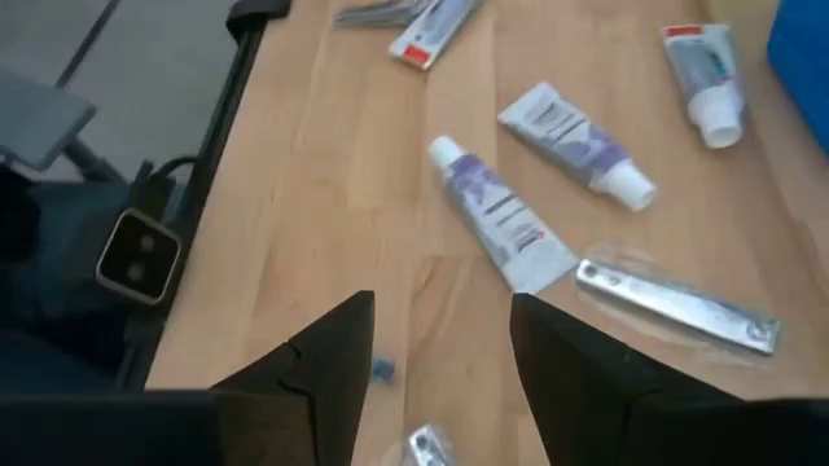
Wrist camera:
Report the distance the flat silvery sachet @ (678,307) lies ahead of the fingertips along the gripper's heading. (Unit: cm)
6.6

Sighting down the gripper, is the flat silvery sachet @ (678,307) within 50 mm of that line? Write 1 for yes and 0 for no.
0

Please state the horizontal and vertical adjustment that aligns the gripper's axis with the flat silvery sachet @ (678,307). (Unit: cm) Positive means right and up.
(10.7, -3.8)

